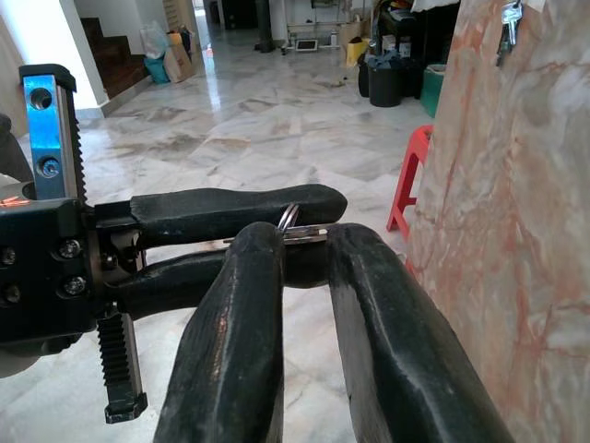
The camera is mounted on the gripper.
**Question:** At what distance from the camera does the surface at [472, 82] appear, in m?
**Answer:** 0.638

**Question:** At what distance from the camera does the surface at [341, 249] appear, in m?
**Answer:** 0.082

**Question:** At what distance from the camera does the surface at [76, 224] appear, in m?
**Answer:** 0.098

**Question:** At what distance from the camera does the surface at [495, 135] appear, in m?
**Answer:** 0.568

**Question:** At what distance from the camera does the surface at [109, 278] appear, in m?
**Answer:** 0.110

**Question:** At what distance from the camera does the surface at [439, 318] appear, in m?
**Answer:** 0.063

